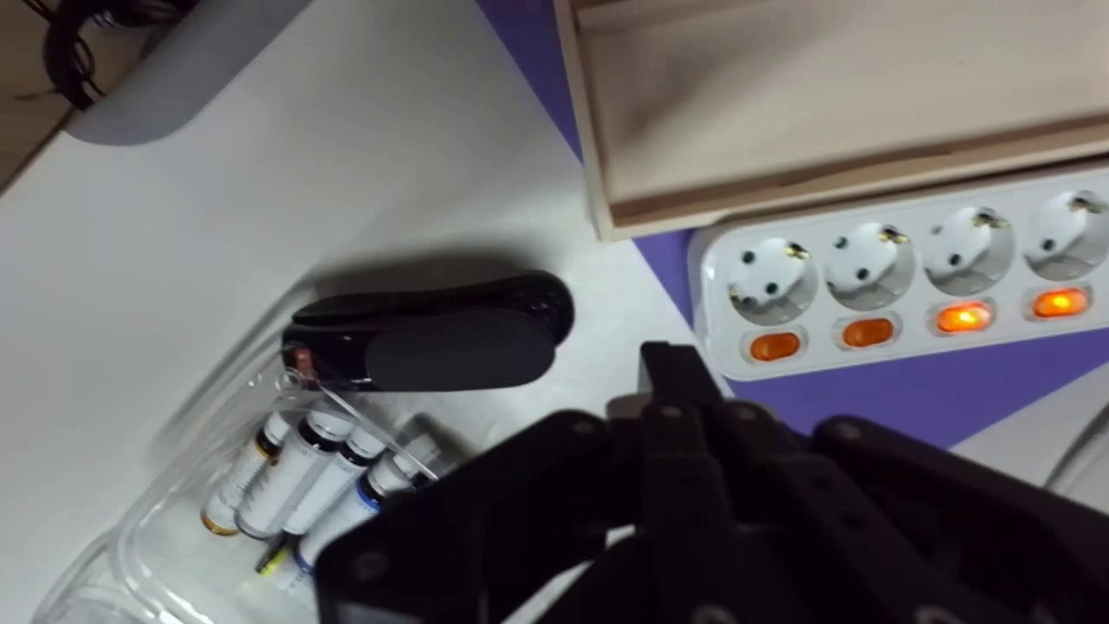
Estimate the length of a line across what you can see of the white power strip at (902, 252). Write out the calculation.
Physical span ≈ 7.5 cm
Opposite edges: (894, 196), (917, 355)
Span in pixels = √((917 - 894)² + (355 - 196)²) = 161 px
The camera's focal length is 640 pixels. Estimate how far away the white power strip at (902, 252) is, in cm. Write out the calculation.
Depth = focal length · physical span / span in pixels = 640 · 7.5 / 161 = 29.8 cm
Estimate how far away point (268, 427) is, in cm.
32.2
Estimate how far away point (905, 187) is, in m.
0.280
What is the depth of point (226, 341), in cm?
32.8
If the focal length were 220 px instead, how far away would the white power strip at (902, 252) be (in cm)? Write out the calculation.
Depth = focal length · physical span / span in pixels = 220 · 7.5 / 161 = 10.2 cm
